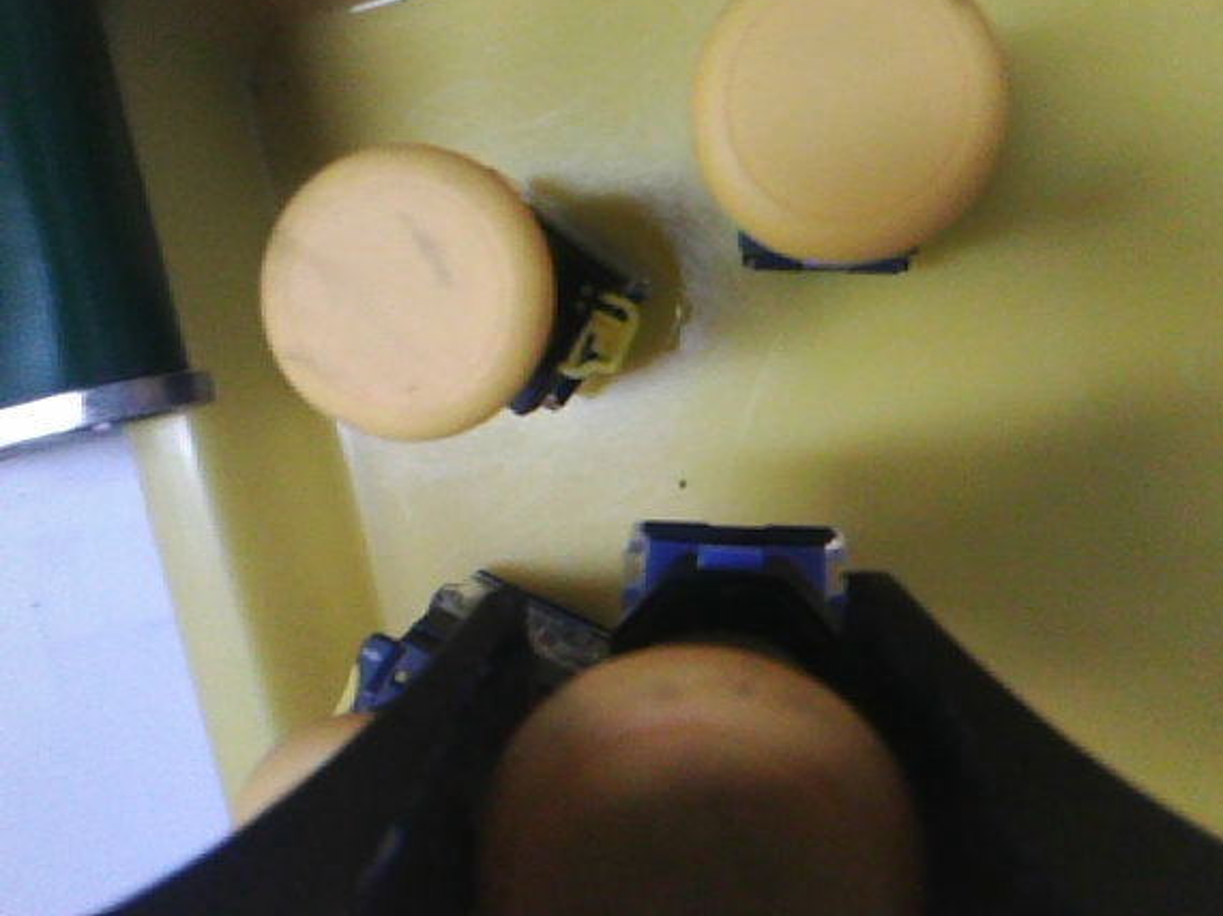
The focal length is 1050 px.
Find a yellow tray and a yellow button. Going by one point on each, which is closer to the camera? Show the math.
Yellow tray: at (1095, 427), depth ≈ 20.1 cm
Yellow button: at (850, 78), depth ≈ 12.6 cm
Compare the depths: 12.6 < 20.1
Closer: yellow button
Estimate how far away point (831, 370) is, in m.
0.21
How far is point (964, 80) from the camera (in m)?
0.12
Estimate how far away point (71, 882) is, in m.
0.23
